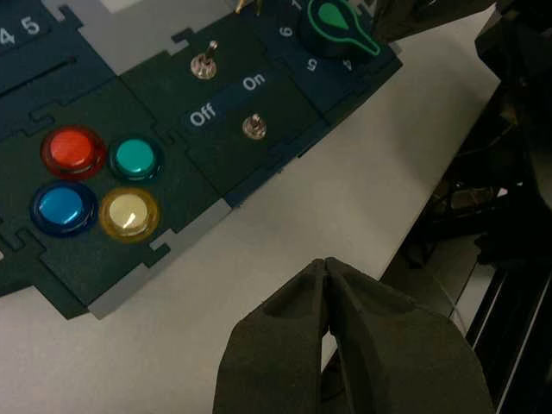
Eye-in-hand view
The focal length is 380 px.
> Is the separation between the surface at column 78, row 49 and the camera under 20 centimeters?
nope
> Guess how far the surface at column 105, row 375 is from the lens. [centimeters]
28.5 centimeters
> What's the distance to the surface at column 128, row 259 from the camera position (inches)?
8.8 inches
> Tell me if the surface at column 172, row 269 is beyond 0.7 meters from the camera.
nope
